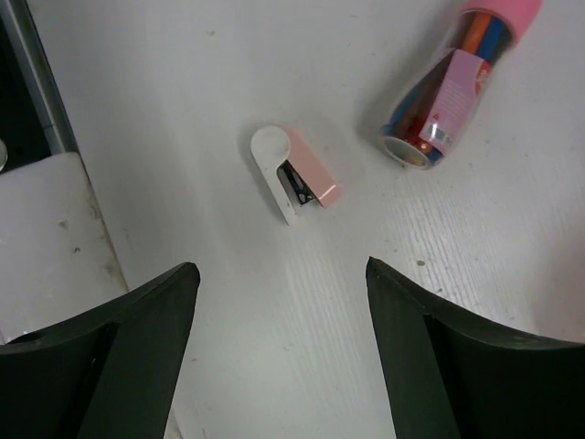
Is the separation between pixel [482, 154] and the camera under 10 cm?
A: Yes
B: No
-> B
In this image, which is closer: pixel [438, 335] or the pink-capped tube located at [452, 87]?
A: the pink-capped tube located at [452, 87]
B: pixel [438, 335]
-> B
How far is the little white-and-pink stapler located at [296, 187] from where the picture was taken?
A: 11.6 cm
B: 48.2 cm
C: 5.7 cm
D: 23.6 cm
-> D
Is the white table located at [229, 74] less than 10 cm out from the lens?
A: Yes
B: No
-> B
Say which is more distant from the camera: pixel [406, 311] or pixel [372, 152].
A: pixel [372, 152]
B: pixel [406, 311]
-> A
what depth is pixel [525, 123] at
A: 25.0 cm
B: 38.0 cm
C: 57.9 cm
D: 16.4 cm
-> A
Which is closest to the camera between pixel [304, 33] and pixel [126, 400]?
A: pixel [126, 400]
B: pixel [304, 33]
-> A
